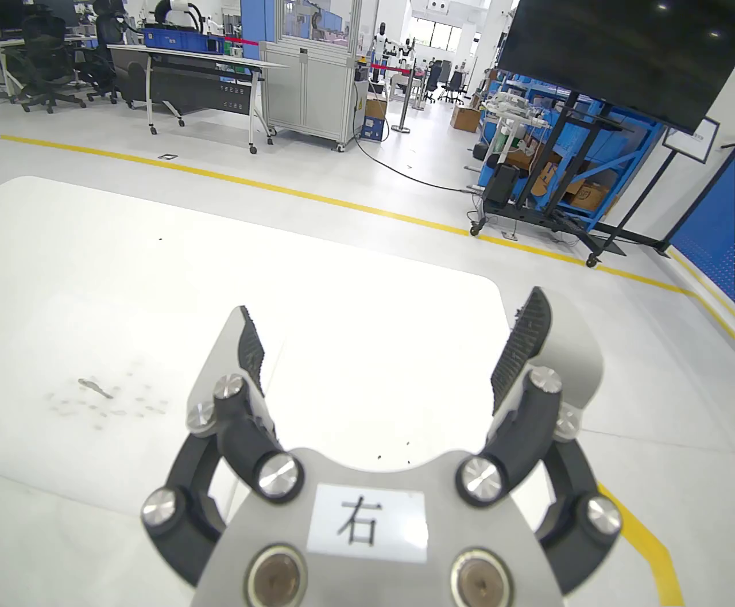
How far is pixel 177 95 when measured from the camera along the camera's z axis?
2.494 metres

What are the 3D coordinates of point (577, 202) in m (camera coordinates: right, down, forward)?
(1.707, -0.767, 2.343)

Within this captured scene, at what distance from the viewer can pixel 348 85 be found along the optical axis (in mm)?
2610

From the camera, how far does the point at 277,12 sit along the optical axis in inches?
91.83

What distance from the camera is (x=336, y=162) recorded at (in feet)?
9.016

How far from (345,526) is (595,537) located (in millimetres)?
54

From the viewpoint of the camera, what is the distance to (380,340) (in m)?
0.359

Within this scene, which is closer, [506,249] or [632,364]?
[632,364]

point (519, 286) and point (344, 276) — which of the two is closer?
point (344, 276)

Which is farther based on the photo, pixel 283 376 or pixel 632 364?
pixel 632 364

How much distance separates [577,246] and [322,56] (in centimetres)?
287.2

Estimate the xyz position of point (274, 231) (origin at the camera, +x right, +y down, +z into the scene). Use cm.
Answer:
(-18.4, -10.8, 48.3)

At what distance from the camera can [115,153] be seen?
2140 mm

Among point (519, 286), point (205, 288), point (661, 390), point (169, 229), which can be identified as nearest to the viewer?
point (205, 288)

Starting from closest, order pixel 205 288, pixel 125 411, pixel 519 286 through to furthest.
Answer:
1. pixel 125 411
2. pixel 205 288
3. pixel 519 286

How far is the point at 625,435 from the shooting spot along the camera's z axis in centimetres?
109.7

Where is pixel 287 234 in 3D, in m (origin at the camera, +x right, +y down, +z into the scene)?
(-0.158, -0.101, 0.482)

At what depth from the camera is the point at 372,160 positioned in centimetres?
295.8

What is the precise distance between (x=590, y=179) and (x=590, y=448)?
2.204 m

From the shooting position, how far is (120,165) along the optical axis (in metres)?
2.022

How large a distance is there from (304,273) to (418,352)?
206mm

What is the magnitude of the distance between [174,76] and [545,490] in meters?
3.704

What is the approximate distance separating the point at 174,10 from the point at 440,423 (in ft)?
14.115
